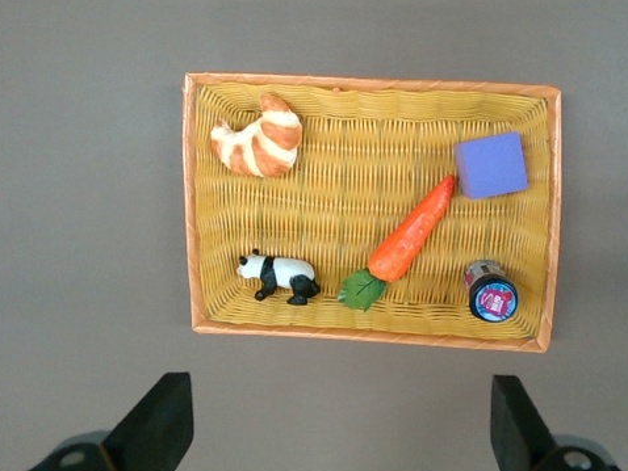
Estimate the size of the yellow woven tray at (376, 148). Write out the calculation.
True size ~ 39.9 cm
Edges: (185, 204), (559, 218)
Size in pixels = sqrt((559 - 185)**2 + (218 - 204)**2) = 374 px
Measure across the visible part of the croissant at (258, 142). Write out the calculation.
True size ~ 9.5 cm
Edges: (226, 164), (297, 117)
Size in pixels = sqrt((297 - 226)**2 + (164 - 117)**2) = 85 px
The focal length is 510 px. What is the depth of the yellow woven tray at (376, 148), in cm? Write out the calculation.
Distance = focal length * true size / size in pixels = 510 * 39.9 / 374 = 54.4 cm
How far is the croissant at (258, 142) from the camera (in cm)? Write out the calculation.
Distance = focal length * true size / size in pixels = 510 * 9.5 / 85 = 57.0 cm
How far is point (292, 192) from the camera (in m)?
0.601
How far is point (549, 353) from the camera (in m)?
0.613
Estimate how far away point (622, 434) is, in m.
0.620
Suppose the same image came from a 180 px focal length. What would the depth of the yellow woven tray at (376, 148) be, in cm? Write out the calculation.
Distance = focal length * true size / size in pixels = 180 * 39.9 / 374 = 19.2 cm
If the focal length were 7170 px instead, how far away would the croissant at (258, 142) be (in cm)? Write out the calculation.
Distance = focal length * true size / size in pixels = 7170 * 9.5 / 85 = 801.4 cm
